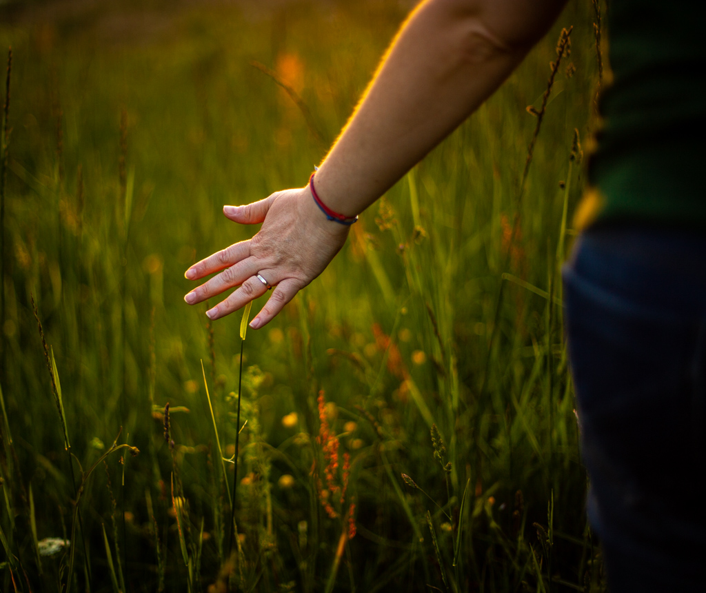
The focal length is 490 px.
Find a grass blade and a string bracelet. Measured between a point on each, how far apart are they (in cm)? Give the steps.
Grass blade: pixel (460, 524), depth ≈ 52.1 cm
String bracelet: pixel (328, 209), depth ≈ 52.0 cm
Gap across the image ≈ 35.9 cm
Depth gap = 52.1 − 52.0 = 0.1 cm
Total distance = √(gap across the image² + depth gap²) = √(35.9² + 0.1²) = 35.9 cm
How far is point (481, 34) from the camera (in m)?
0.415
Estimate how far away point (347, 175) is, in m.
0.497
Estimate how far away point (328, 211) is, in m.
0.521
